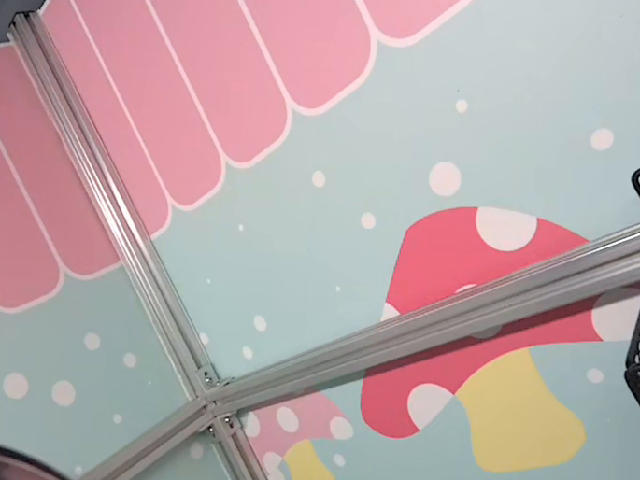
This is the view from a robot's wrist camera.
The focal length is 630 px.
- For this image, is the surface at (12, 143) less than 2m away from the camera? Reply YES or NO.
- YES
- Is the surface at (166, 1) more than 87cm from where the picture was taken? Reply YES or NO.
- NO
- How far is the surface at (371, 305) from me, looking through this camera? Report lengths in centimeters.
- approx. 64.8cm
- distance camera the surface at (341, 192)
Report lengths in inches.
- approx. 24.9in
